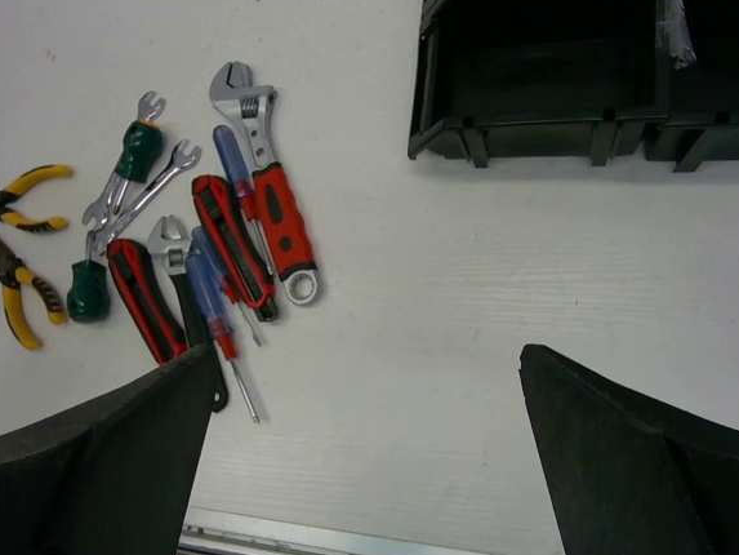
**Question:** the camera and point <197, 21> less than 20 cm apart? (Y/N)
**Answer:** N.

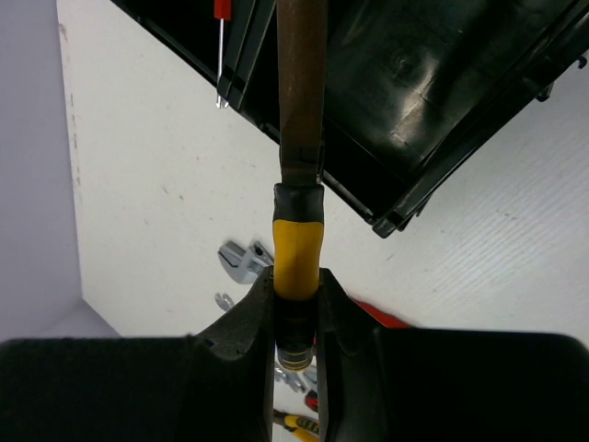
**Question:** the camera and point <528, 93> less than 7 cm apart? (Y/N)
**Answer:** N.

